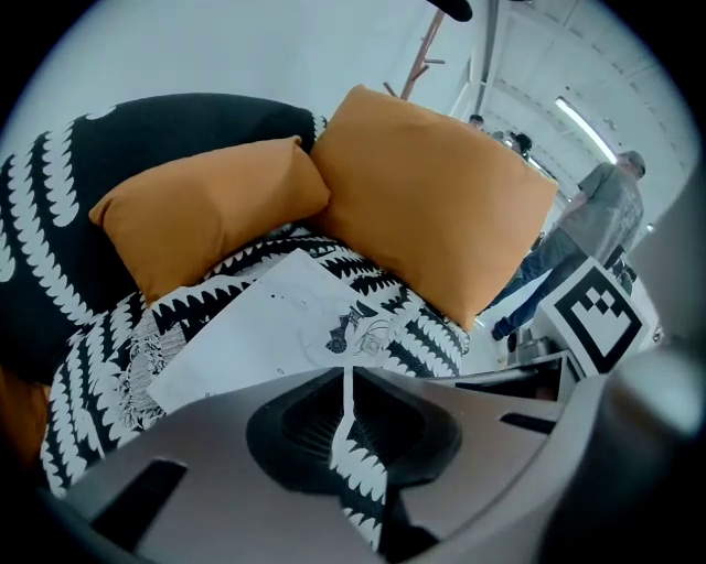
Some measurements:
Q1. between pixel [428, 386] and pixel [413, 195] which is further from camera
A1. Pixel [413, 195].

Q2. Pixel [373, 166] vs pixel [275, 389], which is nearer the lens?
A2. Pixel [275, 389].

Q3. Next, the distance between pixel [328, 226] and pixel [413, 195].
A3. 17.0 cm.

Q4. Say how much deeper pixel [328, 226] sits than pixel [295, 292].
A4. 11.2 cm.

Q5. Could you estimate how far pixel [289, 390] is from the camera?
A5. 6.9 cm.

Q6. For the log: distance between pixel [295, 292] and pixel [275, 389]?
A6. 15.3 cm.

